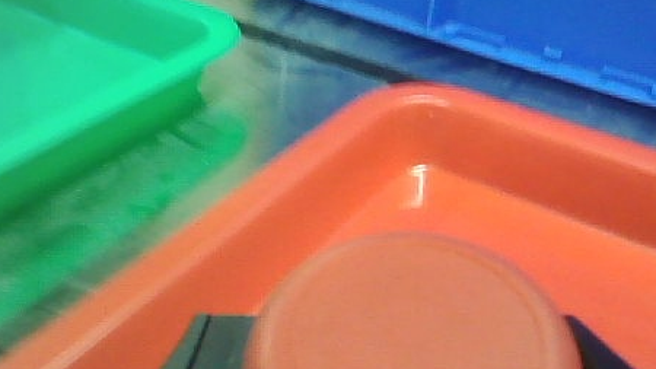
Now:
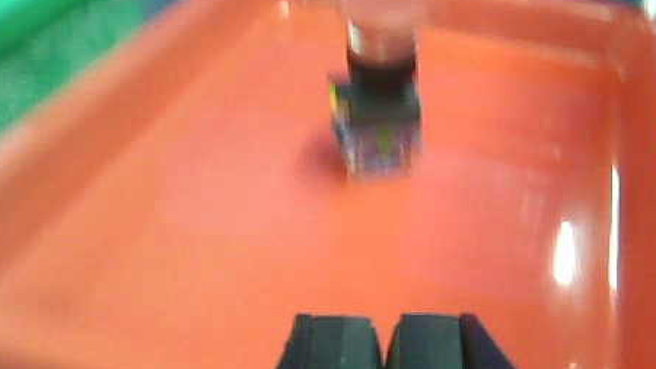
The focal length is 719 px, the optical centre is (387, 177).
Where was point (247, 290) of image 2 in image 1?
out of view
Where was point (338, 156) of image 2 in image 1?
out of view
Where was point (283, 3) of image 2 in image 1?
[419, 167]
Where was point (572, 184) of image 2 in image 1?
out of view
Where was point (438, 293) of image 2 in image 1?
out of view
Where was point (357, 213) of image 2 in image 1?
out of view
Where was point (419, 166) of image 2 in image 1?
out of view
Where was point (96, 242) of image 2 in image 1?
out of view
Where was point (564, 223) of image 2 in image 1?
out of view
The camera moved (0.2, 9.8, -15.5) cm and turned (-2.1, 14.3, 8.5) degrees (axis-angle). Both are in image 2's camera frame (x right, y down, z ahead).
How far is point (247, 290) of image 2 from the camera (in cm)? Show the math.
Same point in image 1: out of view, so can't triangulate
Estimated depth ≈ 26.1 cm
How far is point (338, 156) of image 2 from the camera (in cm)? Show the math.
Same point in image 1: out of view, so can't triangulate
Estimated depth ≈ 33.1 cm
